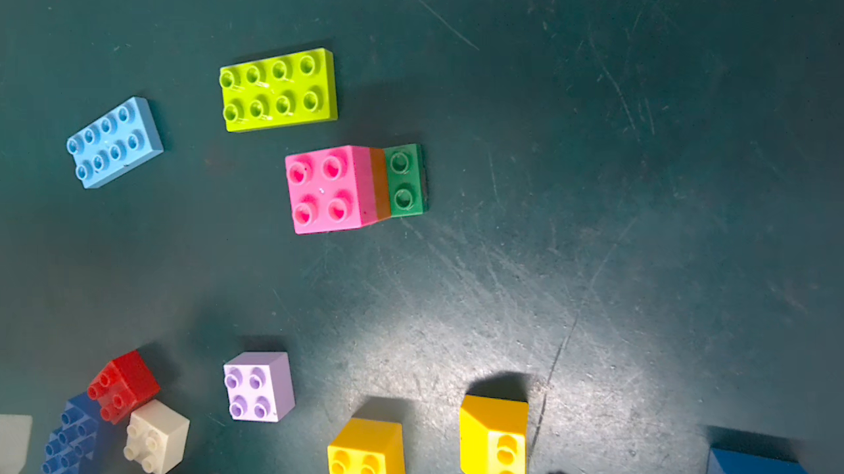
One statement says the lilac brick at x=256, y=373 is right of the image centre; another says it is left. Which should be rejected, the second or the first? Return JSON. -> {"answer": "the first"}
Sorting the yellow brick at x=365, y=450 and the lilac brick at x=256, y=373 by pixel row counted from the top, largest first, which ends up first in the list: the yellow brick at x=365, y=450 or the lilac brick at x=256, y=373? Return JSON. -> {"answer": "the yellow brick"}
